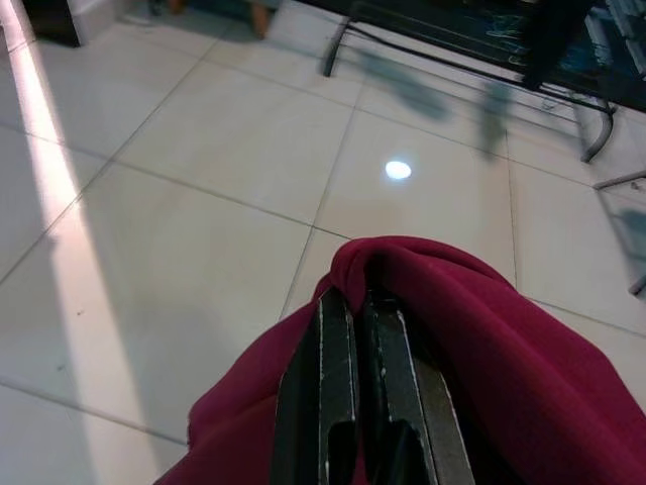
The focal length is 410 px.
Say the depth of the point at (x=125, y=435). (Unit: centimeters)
68.6 cm.
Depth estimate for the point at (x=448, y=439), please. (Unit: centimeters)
Roughly 6.2 cm from the viewpoint.
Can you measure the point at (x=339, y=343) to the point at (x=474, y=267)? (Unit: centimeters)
roughly 5.2 cm
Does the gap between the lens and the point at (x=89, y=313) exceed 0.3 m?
yes
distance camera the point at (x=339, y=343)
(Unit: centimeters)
It's 7.6 cm away.
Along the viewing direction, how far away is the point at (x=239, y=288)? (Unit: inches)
Maybe 34.6 in.
